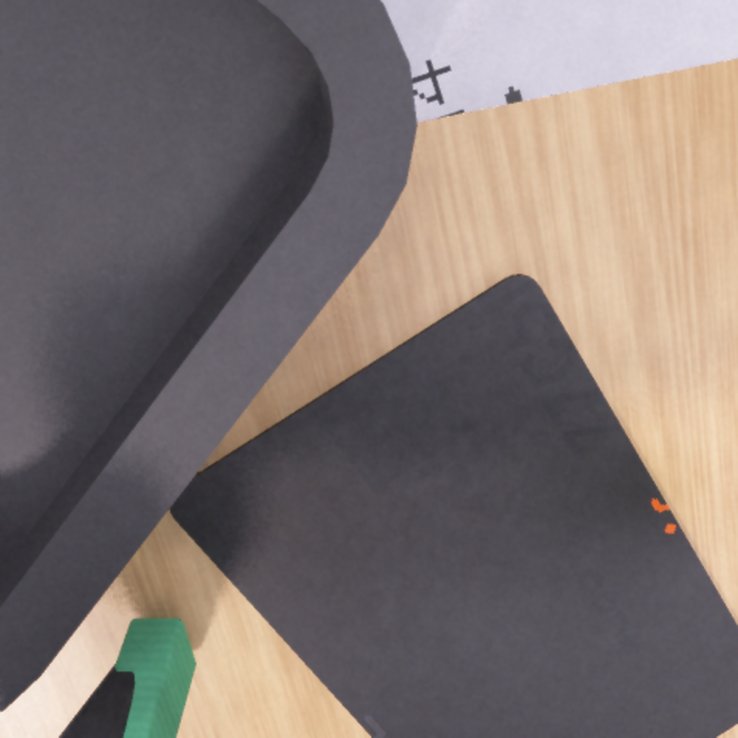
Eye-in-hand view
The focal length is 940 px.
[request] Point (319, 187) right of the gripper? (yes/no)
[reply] No.
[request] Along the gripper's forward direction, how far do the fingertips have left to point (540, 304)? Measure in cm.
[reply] 2.3 cm.
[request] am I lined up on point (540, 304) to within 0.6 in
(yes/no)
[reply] No.
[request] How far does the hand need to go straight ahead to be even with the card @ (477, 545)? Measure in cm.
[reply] 1.2 cm.
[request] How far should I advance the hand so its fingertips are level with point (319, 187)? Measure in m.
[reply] 0.005 m.
